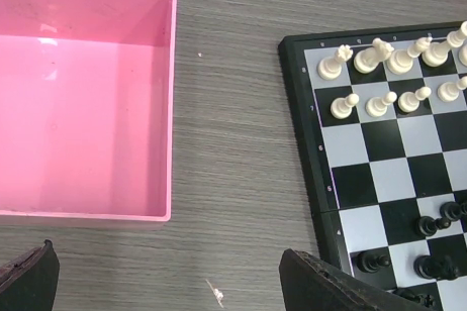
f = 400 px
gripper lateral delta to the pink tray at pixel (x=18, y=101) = 11.5 centimeters left.
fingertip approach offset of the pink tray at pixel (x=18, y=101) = 17.0 centimeters.
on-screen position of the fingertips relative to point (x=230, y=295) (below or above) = Above.
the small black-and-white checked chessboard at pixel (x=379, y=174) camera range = 29.8 centimeters.
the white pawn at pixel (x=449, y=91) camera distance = 30.7 centimeters.
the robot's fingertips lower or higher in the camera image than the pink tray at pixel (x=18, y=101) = Lower.
